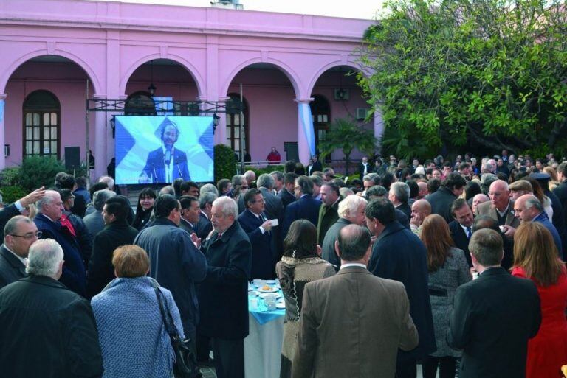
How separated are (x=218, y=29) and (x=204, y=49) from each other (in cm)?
84

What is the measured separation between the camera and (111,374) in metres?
4.50

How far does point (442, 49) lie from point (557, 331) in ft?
59.9

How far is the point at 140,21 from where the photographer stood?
77.1ft

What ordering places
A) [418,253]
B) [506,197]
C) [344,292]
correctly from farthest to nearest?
[506,197], [418,253], [344,292]

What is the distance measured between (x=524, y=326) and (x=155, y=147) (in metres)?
18.7

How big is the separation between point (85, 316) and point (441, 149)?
23.5 meters

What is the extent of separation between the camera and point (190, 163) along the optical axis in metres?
22.8

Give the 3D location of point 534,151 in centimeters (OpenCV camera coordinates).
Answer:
(815, -122, 2327)

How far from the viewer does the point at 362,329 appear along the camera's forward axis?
13.0ft

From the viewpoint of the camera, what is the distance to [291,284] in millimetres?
5117

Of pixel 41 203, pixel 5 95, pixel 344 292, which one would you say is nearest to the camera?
pixel 344 292

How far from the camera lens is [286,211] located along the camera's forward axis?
29.9ft

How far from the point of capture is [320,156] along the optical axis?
26438 mm

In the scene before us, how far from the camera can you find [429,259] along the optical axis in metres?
5.57

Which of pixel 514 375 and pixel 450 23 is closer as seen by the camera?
pixel 514 375

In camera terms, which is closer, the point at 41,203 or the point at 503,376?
the point at 503,376

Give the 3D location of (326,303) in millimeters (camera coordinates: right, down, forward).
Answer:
(239, 634, 3975)

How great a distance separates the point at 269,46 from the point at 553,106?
9.84 metres

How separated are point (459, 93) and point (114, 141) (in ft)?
35.9

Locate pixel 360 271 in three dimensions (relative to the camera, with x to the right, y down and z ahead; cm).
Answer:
(43, 47, 404)

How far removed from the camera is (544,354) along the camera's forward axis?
191 inches
